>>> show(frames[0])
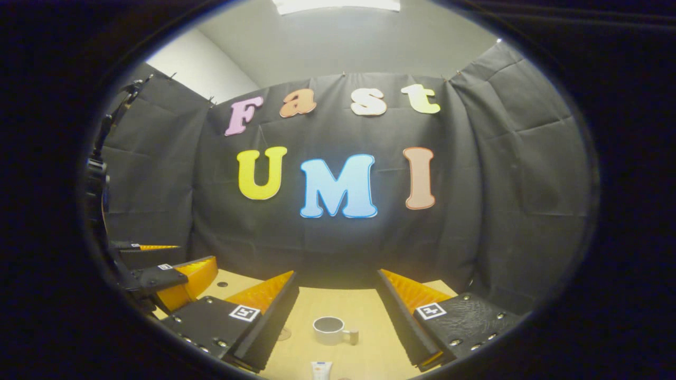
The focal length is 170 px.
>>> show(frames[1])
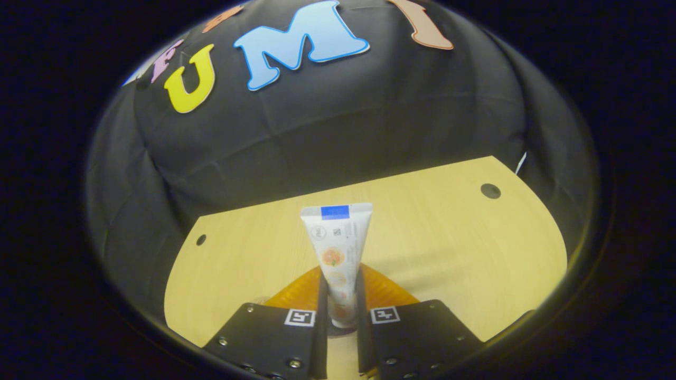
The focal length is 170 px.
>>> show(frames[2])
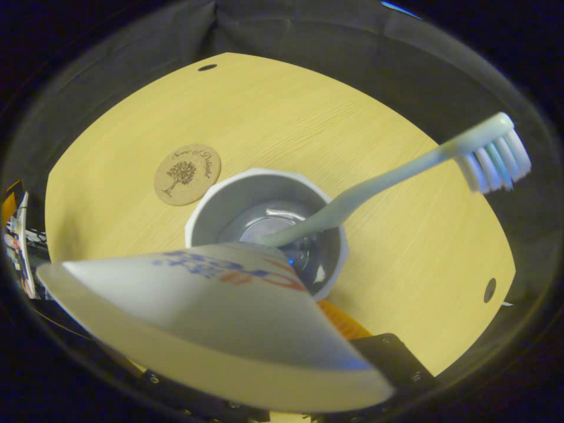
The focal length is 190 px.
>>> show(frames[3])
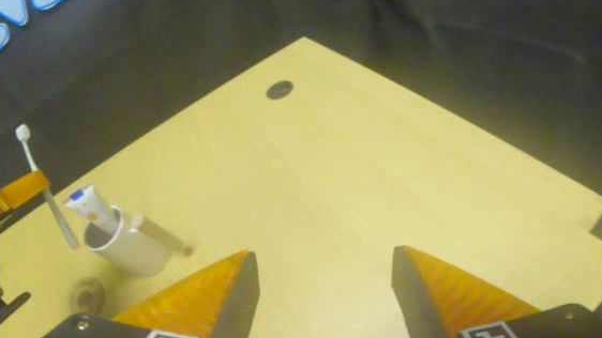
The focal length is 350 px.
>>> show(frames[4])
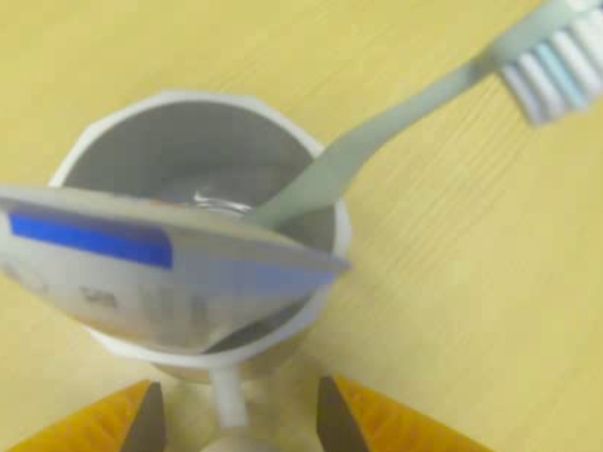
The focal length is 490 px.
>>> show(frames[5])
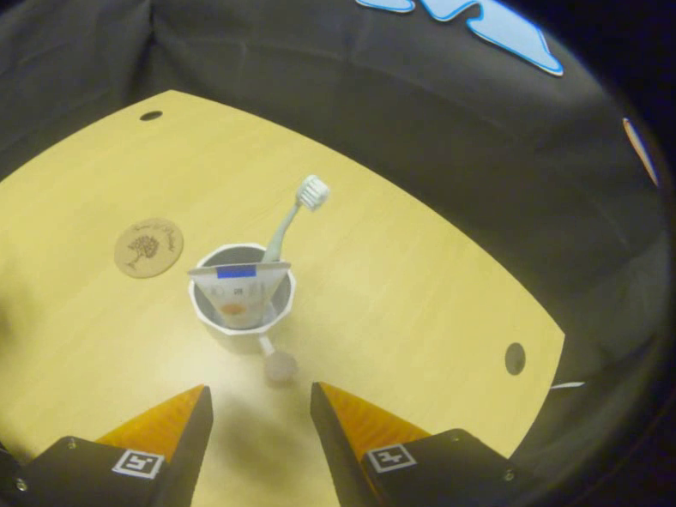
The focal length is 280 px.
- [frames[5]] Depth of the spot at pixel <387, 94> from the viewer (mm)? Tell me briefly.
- The depth of the spot at pixel <387, 94> is 439 millimetres.
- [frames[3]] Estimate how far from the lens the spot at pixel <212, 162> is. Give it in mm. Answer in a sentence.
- The range from the camera to the spot at pixel <212, 162> is 550 millimetres.
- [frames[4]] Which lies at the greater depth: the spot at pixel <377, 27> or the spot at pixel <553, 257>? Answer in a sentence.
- Looking at the spot at pixel <377, 27> and the spot at pixel <553, 257>, the one further back is the spot at pixel <377, 27>.
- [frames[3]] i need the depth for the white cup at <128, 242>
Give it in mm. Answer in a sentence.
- From the lens, the white cup at <128, 242> is about 367 millimetres away.
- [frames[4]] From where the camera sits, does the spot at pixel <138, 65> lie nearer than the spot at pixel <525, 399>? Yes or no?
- No.
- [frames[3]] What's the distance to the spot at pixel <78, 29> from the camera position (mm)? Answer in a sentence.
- Looking through the camera, the spot at pixel <78, 29> is about 555 millimetres away.
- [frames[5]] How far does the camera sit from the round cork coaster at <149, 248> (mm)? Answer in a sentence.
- The distance between the lens and the round cork coaster at <149, 248> is 283 millimetres.
